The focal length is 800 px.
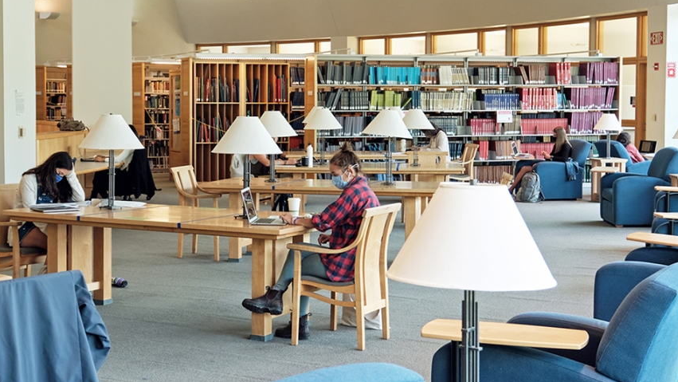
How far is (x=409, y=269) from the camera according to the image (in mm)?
1981

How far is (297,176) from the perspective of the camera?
360 inches

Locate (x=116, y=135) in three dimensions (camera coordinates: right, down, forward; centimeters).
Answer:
(-150, -38, 536)

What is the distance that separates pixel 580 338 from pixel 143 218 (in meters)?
3.15

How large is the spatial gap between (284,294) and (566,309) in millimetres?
1965

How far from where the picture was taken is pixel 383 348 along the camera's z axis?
447 centimetres

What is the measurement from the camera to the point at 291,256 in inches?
182

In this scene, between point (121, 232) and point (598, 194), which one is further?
point (598, 194)

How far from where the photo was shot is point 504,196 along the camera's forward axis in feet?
6.66

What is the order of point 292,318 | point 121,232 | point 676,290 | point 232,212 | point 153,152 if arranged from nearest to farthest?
1. point 676,290
2. point 292,318
3. point 232,212
4. point 121,232
5. point 153,152

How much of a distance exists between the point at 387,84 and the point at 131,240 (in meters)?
5.64

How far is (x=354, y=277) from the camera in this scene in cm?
451

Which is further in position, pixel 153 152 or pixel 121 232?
pixel 153 152

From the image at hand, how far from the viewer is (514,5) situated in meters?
14.6

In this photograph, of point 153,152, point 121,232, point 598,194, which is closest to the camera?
point 121,232

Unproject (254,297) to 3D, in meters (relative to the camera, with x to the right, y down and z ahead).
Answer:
(-0.50, 0.63, 4.67)

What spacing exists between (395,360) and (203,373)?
1.01 meters

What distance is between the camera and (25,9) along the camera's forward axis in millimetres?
8316

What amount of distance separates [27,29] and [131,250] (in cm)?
266

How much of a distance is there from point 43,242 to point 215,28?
14.0 m

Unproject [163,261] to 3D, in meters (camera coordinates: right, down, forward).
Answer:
(-1.57, 0.63, 7.12)

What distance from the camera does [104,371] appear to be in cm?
403

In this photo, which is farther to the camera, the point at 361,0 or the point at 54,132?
the point at 361,0
